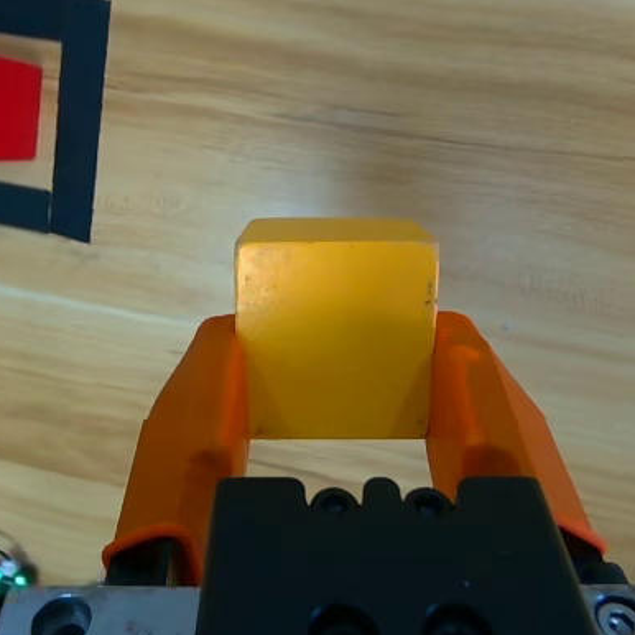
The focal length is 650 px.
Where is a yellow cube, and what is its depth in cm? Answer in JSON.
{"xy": [334, 313], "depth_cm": 13.0}
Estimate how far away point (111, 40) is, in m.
0.265
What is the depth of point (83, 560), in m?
0.331
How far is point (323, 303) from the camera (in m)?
0.130
